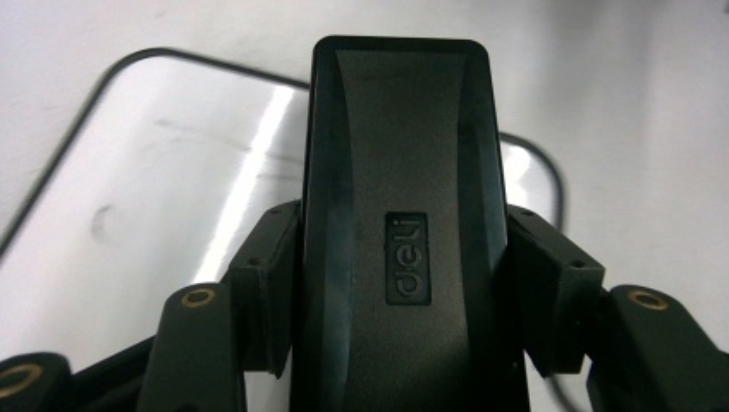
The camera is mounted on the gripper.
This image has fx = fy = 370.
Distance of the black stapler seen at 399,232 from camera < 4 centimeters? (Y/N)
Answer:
N
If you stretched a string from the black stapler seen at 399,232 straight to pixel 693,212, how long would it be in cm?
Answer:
11.5
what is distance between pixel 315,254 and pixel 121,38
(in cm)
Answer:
12.6
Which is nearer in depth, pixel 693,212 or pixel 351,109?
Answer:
pixel 351,109
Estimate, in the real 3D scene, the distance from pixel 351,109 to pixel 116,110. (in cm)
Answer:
9.0
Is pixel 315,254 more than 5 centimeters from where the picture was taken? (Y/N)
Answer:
Y
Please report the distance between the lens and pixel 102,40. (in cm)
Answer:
13.9
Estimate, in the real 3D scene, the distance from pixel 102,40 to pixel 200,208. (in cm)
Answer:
8.2
